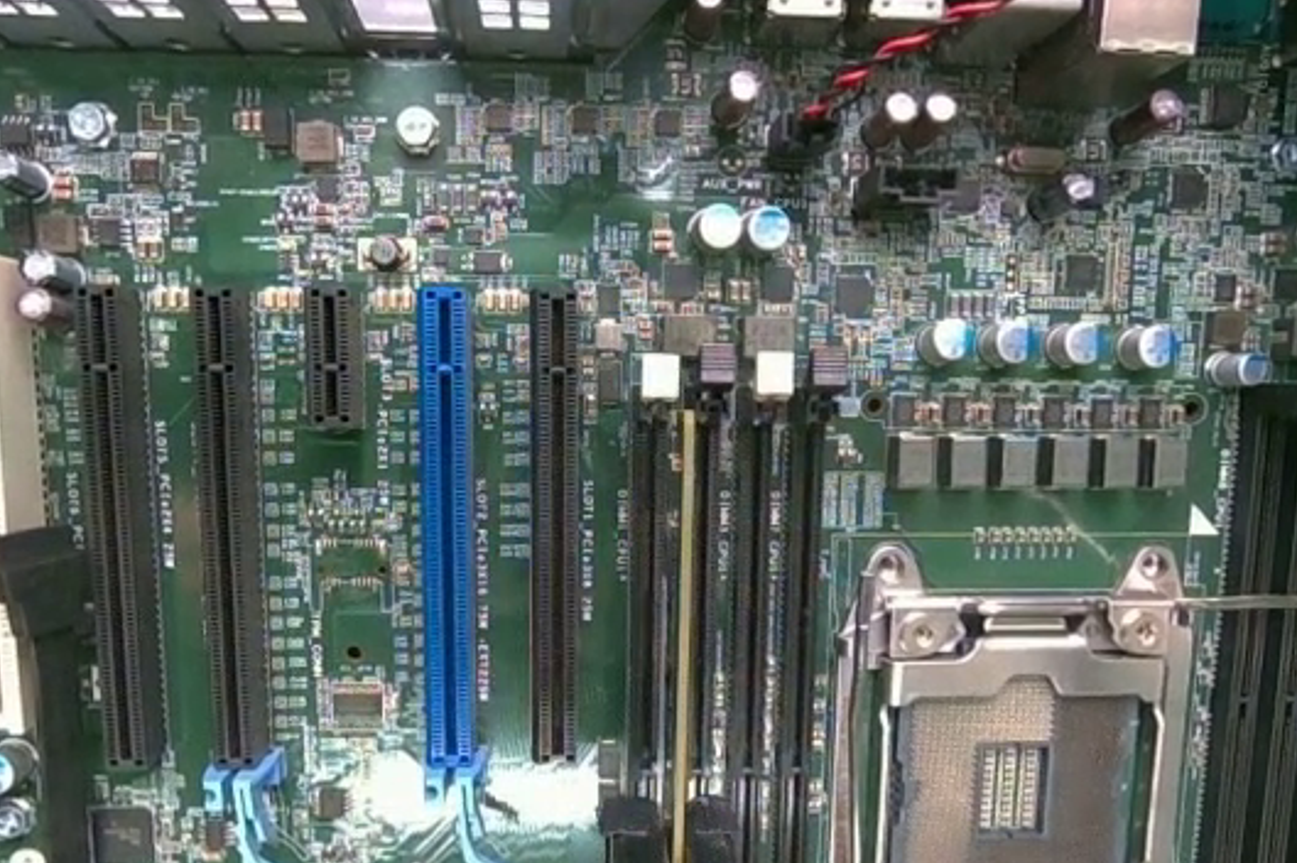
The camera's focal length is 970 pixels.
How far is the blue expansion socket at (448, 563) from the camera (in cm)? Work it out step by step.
Real span ≈ 9.3 cm
Edge pixels: (443, 285), (452, 770)
Span in the image = √((452 - 443)² + (770 - 285)²) = 485 px
Distance from the camera = focal length · real span / span in the image = 970 · 9.3 / 485 = 18.6 cm
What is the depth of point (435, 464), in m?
0.183
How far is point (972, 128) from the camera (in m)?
0.188
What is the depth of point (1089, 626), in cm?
20.1
